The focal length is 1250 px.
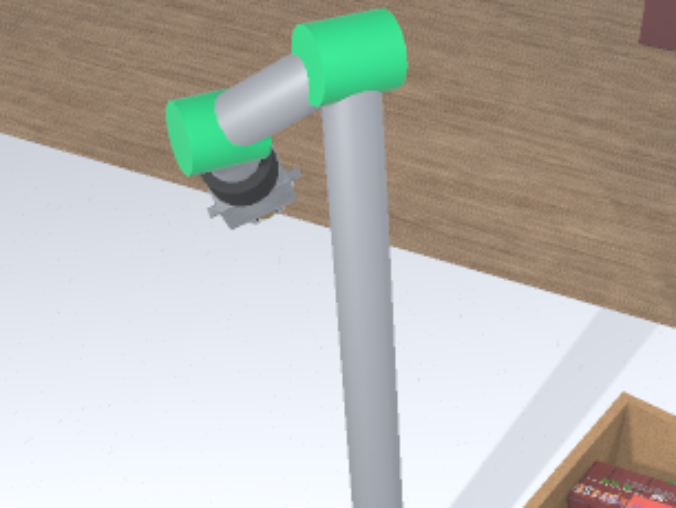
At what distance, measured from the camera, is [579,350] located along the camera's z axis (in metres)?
1.80

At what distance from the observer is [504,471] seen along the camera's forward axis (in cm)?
160.8

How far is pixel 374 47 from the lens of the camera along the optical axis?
41.45 inches

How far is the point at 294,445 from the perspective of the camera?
164.9 cm
